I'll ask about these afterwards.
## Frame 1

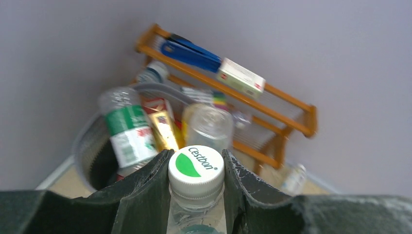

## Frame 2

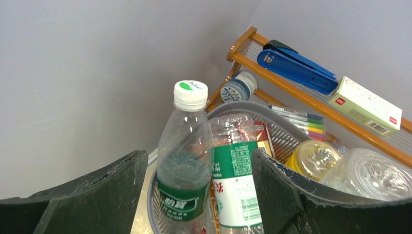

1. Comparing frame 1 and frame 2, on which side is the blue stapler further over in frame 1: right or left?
left
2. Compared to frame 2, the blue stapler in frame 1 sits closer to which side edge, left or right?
left
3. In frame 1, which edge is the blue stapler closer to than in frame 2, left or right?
left
